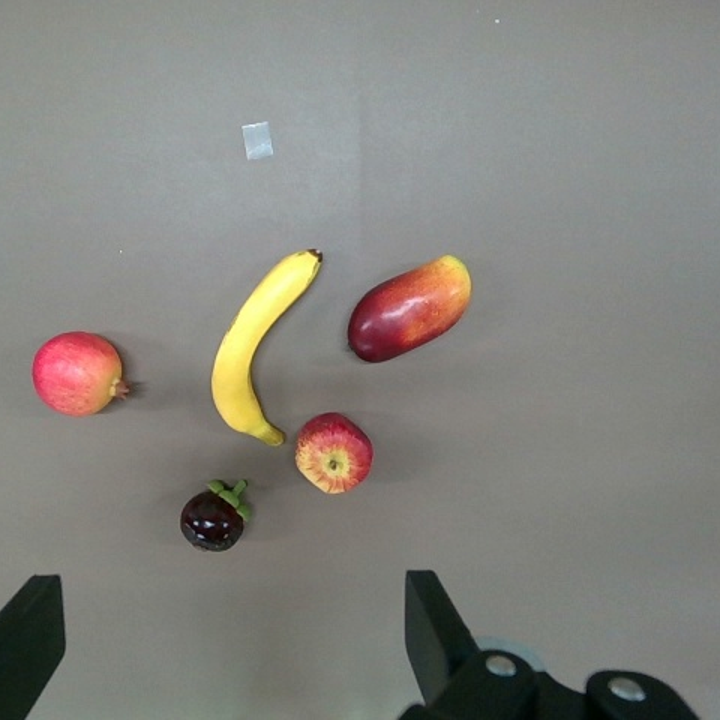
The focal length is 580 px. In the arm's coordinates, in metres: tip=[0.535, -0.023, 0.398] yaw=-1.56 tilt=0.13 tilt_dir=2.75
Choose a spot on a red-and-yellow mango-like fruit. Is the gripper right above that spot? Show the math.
Red-and-yellow mango-like fruit: at (411, 308)
Going straight down, the gripper lands at: (286, 343)
Gap right in the image ≈ 0.109 m
Gap up in the image ≈ 0.039 m
Image right, in the arm's axes = (cos(yaw), sin(yaw)) = (cos(-1.56), sin(-1.56)) = (0.011, -1.000)
Image up, in the arm's axes = (-sin(yaw), cos(yaw)) = (1.000, 0.011)
Move = gap right × image right + gap up × image up = 0.109 × (0.011, -1.000) + 0.039 × (1.000, 0.011) = (0.040, -0.109) m
Goal = tip + move = (0.535, -0.023) + (0.040, -0.109) = (0.575, -0.132) m
Length of the move = √(0.040² + (-0.109)²) = 0.116 m
Lined up (within 0.02 m)? 0.116 ≥ 0.02, so no
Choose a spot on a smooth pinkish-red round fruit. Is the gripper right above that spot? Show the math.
Smooth pinkish-red round fruit: at (80, 372)
Going straight down, the gripper lands at: (286, 343)
Gap right in the image ≈ -0.176 m
Gap up in the image ≈ -0.013 m
Image right, in the arm's axes = (cos(yaw), sin(yaw)) = (cos(-1.56), sin(-1.56)) = (0.011, -1.000)
Image up, in the arm's axes = (-sin(yaw), cos(yaw)) = (1.000, 0.011)
Move = gap right × image right + gap up × image up = -0.176 × (0.011, -1.000) + (-0.013) × (1.000, 0.011) = (-0.015, 0.176) m
Goal = tip + move = (0.535, -0.023) + (-0.015, 0.176) = (0.520, 0.153) m
Length of the move = √((-0.015)² + 0.176²) = 0.177 m
Lined up (within 0.02 m)? 0.177 ≥ 0.02, so no
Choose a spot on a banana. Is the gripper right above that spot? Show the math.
Banana: at (246, 353)
Going straight down, the gripper lands at: (286, 343)
Gap right in the image ≈ -0.034 m
Gap up in the image ≈ -0.003 m
Image right, in the arm's axes = (cos(yaw), sin(yaw)) = (cos(-1.56), sin(-1.56)) = (0.011, -1.000)
Image up, in the arm's axes = (-sin(yaw), cos(yaw)) = (1.000, 0.011)
Move = gap right × image right + gap up × image up = -0.034 × (0.011, -1.000) + (-0.003) × (1.000, 0.011) = (-0.003, 0.034) m
Goal = tip + move = (0.535, -0.023) + (-0.003, 0.034) = (0.532, 0.011) m
Length of the move = √((-0.003)² + 0.034²) = 0.034 m
Lined up (within 0.02 m)? 0.034 ≥ 0.02, so no
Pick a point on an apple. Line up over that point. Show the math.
Apple: at (332, 453)
Going straight down, the gripper lands at: (286, 343)
Gap right in the image ≈ 0.042 m
Gap up in the image ≈ -0.088 m
Image right, in the arm's axes = (cos(yaw), sin(yaw)) = (cos(-1.56), sin(-1.56)) = (0.011, -1.000)
Image up, in the arm's axes = (-sin(yaw), cos(yaw)) = (1.000, 0.011)
Move = gap right × image right + gap up × image up = 0.042 × (0.011, -1.000) + (-0.088) × (1.000, 0.011) = (-0.088, -0.043) m
Goal = tip + move = (0.535, -0.023) + (-0.088, -0.043) = (0.447, -0.066) m
Length of the move = √((-0.088)² + (-0.043)²) = 0.098 m
Already lined up (within 0.02 m)? 0.098 ≥ 0.02, so no
